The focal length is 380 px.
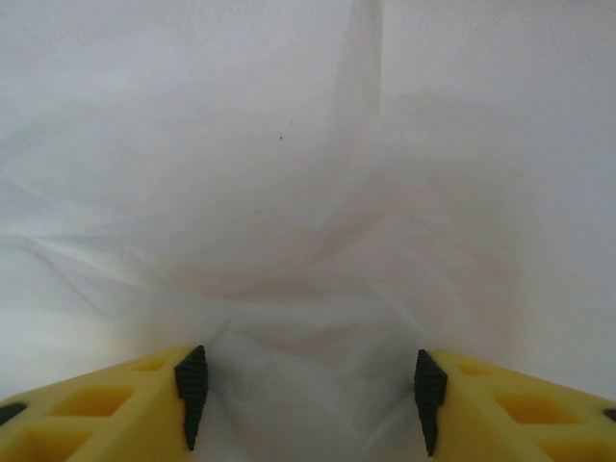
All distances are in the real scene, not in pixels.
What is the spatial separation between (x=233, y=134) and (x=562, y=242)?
0.09m

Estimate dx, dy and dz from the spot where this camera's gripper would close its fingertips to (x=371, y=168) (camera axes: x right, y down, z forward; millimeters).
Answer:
(15, -49, 2)

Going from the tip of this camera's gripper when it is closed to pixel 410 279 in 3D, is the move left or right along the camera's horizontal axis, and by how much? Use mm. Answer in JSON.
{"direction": "right", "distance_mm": 24}

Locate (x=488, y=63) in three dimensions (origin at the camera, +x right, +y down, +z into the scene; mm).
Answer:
(50, -46, 102)

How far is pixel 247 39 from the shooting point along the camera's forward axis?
4.00 inches

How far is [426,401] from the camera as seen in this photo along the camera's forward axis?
0.284ft

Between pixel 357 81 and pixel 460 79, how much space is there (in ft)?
0.09

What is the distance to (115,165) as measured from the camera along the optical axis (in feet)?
0.32

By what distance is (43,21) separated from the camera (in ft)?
0.34

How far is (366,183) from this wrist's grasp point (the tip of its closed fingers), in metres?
0.05

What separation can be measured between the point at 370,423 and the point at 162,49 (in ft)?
0.37

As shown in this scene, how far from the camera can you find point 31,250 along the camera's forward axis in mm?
91

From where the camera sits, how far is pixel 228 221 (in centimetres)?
9.3

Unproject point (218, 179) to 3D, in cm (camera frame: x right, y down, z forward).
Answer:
(-2.2, -1.3, 9.5)

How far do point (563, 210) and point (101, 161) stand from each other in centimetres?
11.9

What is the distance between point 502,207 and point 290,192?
54 mm

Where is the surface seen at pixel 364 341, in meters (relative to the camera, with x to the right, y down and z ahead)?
(0.014, 0.026, 0.090)

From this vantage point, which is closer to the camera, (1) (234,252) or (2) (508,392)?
(2) (508,392)

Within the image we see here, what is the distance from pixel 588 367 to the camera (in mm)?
91

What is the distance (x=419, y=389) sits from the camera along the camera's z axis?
0.303 feet

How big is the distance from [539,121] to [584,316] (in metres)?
0.05

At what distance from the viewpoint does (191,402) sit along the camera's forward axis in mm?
84

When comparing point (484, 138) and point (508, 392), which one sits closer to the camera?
point (508, 392)
